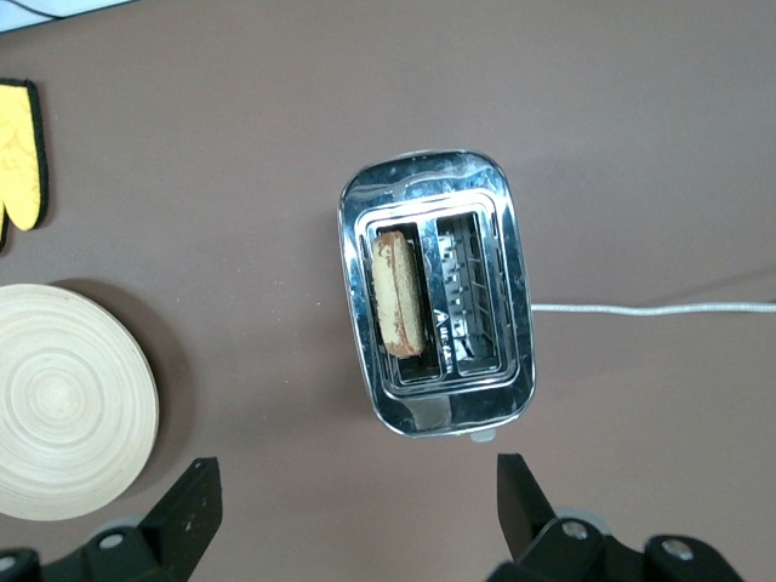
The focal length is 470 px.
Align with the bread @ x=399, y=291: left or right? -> right
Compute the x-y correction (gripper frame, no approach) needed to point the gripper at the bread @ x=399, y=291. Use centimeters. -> right by 2.0, then up by 3.6
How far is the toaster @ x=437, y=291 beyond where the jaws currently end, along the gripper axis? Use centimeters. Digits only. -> 24.3
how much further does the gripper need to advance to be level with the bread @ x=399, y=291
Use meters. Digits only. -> 0.215
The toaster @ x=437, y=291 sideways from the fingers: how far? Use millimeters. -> right by 53
